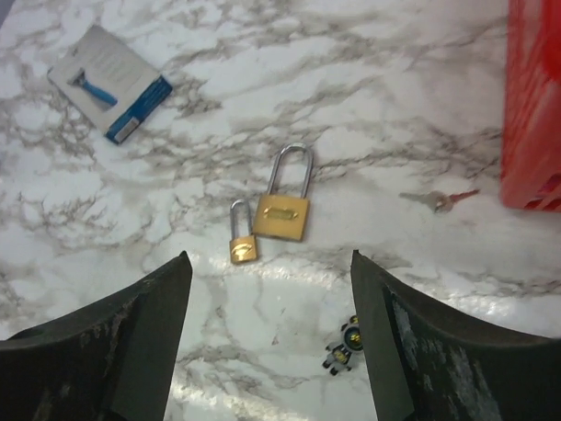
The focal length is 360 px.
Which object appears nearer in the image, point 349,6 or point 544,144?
point 544,144

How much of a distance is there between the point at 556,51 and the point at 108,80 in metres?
0.530

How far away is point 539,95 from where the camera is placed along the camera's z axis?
205 mm

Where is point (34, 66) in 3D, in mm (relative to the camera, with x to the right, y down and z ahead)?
(-433, -253, 636)

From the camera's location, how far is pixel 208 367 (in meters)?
0.371

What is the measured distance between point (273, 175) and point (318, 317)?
164 millimetres

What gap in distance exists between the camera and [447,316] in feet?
0.269

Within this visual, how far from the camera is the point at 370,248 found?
36.2cm

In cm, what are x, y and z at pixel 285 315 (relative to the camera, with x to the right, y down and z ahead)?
(0.5, 10.7, 36.6)

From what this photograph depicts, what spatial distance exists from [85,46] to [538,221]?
642 mm

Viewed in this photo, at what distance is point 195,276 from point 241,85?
255 millimetres

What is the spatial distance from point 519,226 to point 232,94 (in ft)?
1.201

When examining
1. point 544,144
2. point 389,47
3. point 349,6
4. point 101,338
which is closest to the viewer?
point 101,338

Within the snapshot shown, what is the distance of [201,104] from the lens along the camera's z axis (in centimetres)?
49.2

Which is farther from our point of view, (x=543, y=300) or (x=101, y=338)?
(x=543, y=300)

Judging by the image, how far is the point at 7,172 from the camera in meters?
0.564

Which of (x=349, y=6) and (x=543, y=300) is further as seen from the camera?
(x=349, y=6)

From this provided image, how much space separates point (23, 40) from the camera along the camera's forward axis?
0.673 meters

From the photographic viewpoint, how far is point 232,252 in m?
0.395

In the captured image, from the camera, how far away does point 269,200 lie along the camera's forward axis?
0.398 metres

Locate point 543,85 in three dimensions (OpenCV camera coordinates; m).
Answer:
(0.148, -0.071, 0.200)

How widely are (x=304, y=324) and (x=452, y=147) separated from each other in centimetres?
23.7

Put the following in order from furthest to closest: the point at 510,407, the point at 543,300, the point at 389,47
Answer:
the point at 389,47
the point at 543,300
the point at 510,407
